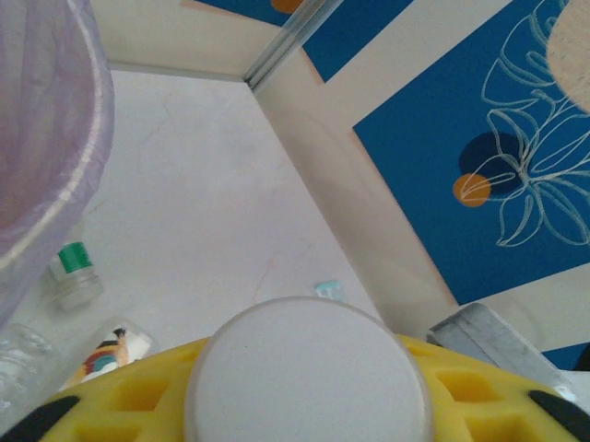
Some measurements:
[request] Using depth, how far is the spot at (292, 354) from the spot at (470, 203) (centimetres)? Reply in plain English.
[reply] Somewhere around 67.6 cm.
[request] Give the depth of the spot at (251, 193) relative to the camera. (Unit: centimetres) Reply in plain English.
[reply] That's 64.1 cm.
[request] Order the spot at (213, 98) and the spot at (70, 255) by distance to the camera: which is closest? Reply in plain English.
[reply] Closer: the spot at (70, 255)
